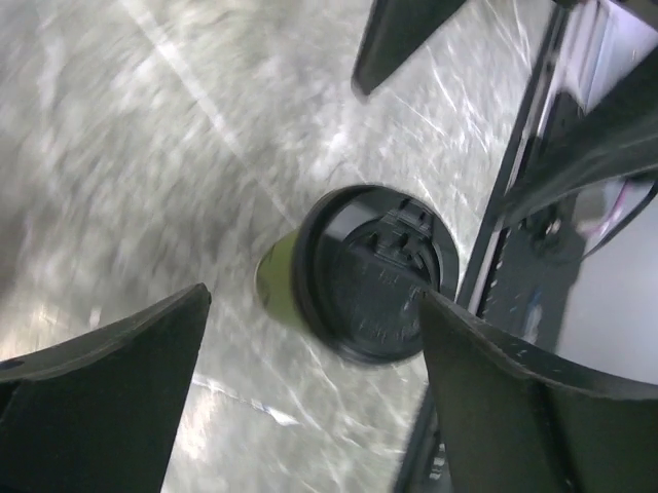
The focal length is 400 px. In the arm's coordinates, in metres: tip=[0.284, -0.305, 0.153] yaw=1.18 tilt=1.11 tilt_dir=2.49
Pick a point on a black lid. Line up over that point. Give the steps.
Black lid: at (373, 247)
Where the gripper would land: (225, 305)
Error right in the image ≈ 0.040 m
Error up in the image ≈ 0.025 m
Image right, in the arm's axes = (cos(yaw), sin(yaw)) = (cos(1.18), sin(1.18)) = (0.381, 0.925)
Image up, in the arm's axes = (-sin(yaw), cos(yaw)) = (-0.925, 0.381)
Move = error right × image right + error up × image up = 0.040 × (0.381, 0.925) + 0.025 × (-0.925, 0.381) = (-0.008, 0.047) m
Target = tip + move = (0.284, -0.305) + (-0.008, 0.047) = (0.276, -0.258) m
Distance to move = √((-0.008)² + 0.047²) = 0.048 m
Lined up already (within 0.02 m)? 0.048 ≥ 0.02, so no
